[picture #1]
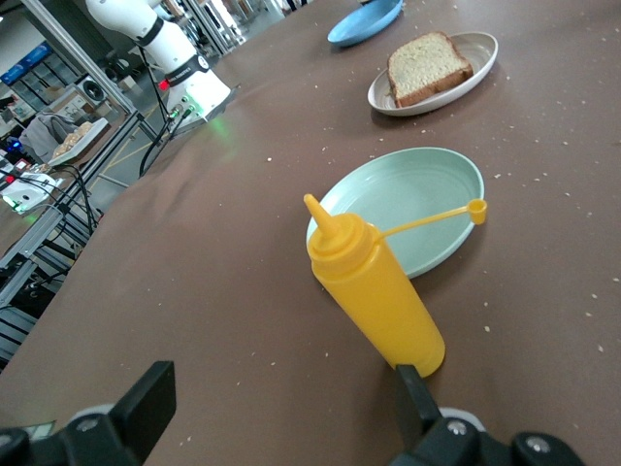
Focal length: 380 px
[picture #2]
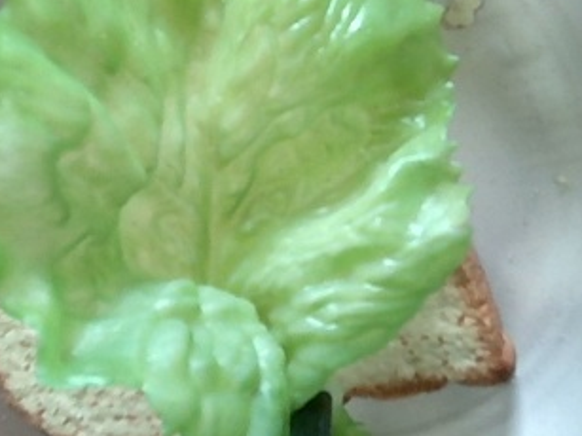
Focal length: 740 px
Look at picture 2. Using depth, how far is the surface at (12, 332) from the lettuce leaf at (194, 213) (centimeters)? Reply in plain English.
Best guess: 9.6 cm.
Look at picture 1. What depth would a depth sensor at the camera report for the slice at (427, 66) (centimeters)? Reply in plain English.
It's 57.3 cm away.
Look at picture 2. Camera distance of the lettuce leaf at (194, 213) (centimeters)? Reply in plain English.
14.4 cm.
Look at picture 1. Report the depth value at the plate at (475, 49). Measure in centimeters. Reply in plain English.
I'd estimate 56.5 cm.
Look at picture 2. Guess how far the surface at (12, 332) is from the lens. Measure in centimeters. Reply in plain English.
Maybe 21.2 cm.
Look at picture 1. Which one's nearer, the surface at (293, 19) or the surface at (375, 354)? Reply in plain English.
The surface at (375, 354).
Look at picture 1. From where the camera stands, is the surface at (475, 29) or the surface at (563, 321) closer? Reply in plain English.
That's the surface at (563, 321).
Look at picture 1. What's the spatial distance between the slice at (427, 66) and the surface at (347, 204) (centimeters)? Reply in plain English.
Roughly 27.5 cm in a straight line.
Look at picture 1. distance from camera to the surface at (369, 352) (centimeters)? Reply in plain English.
The depth is 33.0 cm.
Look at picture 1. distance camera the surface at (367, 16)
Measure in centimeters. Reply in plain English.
Estimated at 96.7 cm.
